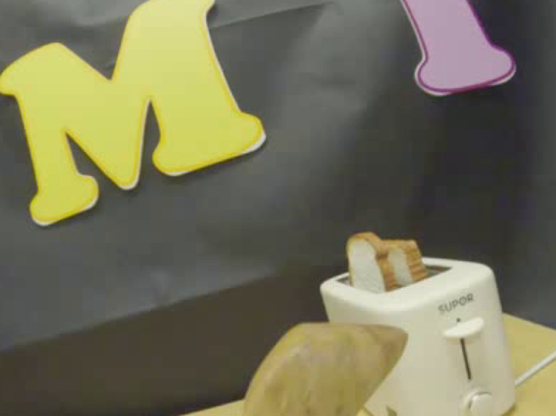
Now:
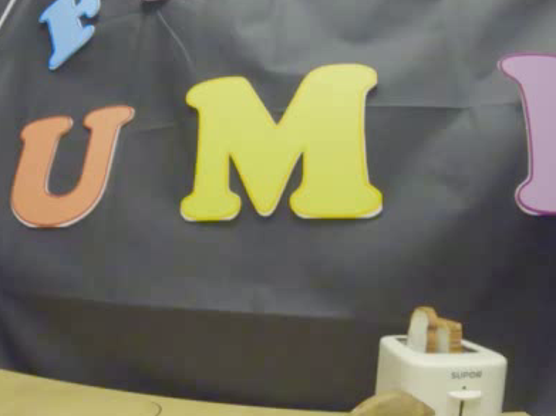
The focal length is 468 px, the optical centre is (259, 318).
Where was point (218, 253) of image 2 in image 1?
[92, 250]
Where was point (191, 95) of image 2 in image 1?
[3, 82]
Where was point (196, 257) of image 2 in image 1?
[70, 264]
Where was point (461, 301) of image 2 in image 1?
[395, 214]
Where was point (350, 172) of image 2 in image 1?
[214, 105]
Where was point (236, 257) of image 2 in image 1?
[115, 248]
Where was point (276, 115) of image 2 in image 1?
[106, 70]
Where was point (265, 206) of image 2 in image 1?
[126, 177]
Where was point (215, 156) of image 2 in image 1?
[50, 140]
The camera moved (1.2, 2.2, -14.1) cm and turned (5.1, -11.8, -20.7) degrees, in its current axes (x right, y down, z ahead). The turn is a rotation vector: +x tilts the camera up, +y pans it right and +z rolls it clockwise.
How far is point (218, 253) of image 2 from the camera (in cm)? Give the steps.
Match in image 1: (92, 250)
Lens distortion: too large to triangulate
Estimated depth: about 78.2 cm
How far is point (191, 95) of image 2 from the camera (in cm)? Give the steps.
Match in image 1: (3, 82)
Lens distortion: too large to triangulate
Estimated depth: about 80.3 cm
